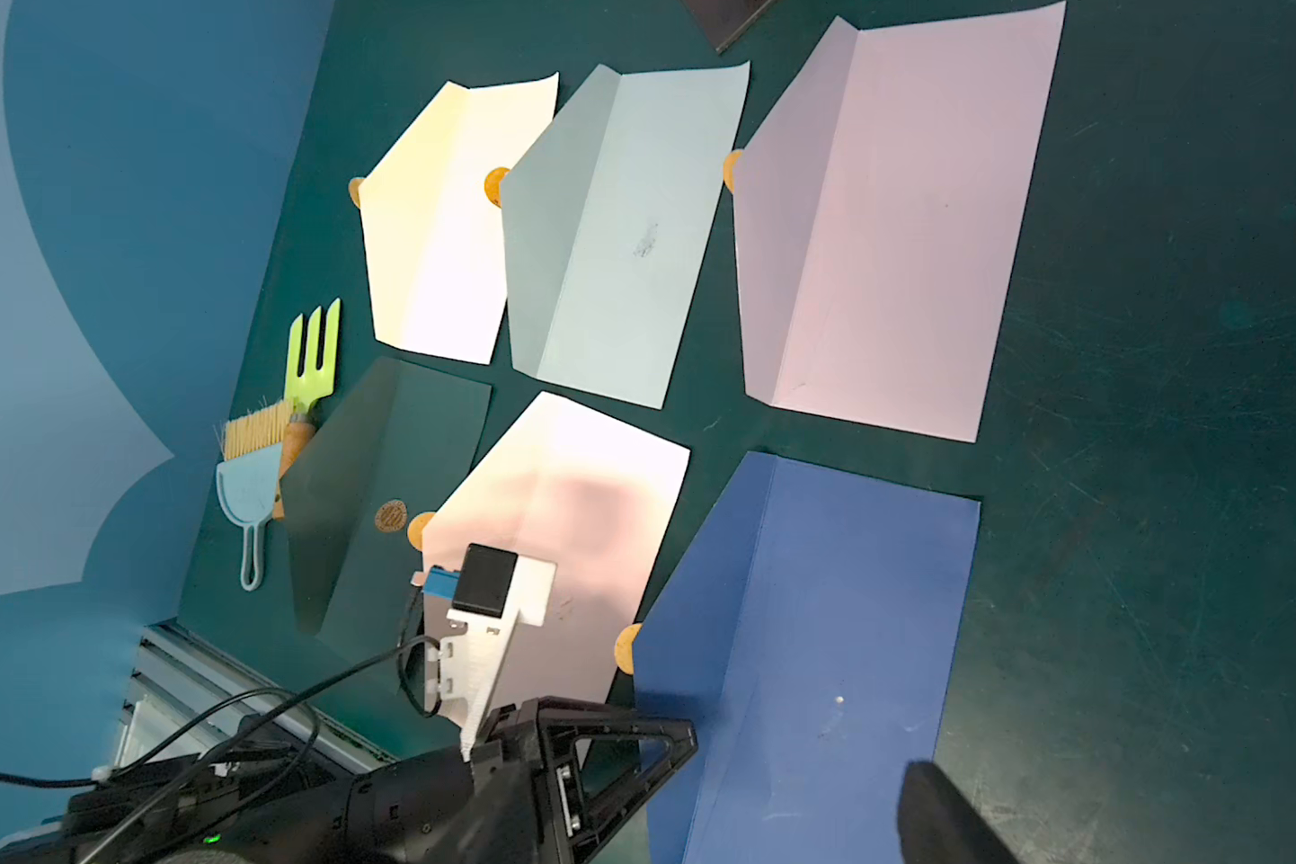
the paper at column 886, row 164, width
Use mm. 152 millimeters.
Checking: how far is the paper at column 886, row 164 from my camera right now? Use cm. 34.8 centimeters.
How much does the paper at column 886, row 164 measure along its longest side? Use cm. 22.1 centimeters.
